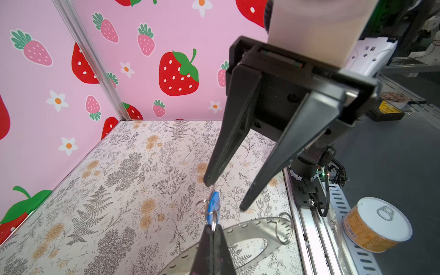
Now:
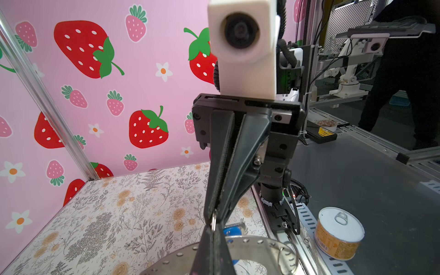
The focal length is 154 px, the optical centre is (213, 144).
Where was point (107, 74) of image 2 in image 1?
[138, 2]
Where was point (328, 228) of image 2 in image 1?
[365, 219]
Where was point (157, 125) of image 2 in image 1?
[188, 72]
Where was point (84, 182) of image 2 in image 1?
[118, 121]
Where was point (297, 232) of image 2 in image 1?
[323, 213]
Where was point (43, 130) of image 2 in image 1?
[79, 63]
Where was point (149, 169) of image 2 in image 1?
[176, 118]
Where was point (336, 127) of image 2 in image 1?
[406, 104]
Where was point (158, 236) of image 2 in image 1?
[182, 184]
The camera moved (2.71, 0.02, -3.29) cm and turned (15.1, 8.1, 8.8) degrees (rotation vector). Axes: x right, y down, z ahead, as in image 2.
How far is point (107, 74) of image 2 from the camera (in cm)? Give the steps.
Match in image 1: (138, 2)
Lens distortion: small, but non-square pixels can throw off triangulation
Depth by eye ≈ 57.2 cm
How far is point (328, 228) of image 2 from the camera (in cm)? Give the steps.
Match in image 1: (365, 219)
Lens distortion: small, but non-square pixels can throw off triangulation
Depth by eye ≈ 31.5 cm
